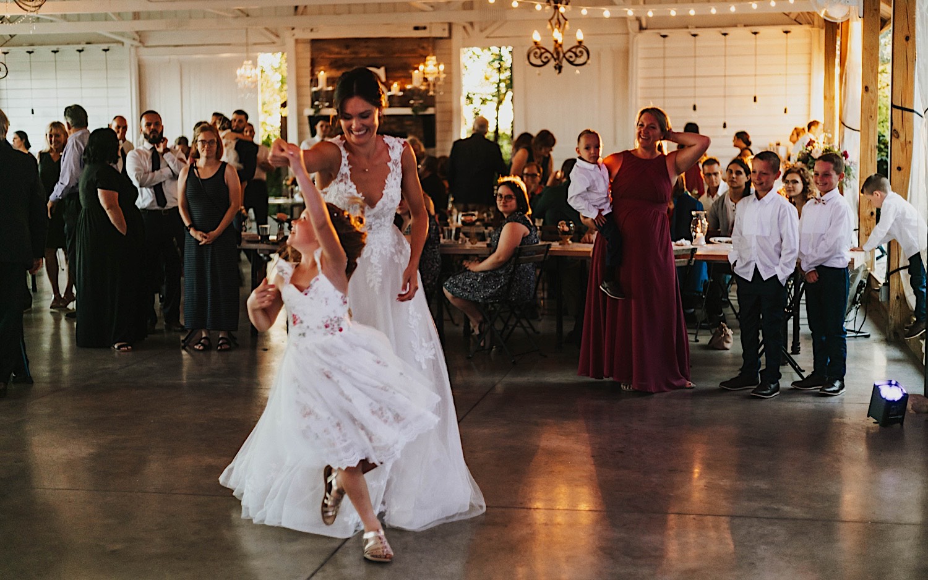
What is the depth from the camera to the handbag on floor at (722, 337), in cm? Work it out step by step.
Opposite edges: (722, 322), (721, 350)
True size parallel to the image plane ≈ 19.7 cm
Size in pixels = √((722 - 721)² + (350 - 322)²) = 28 px
Focal length ≈ 1070 px
Depth = focal length · true size / size in pixels = 1070 · 19.7 / 28 = 752.8 cm
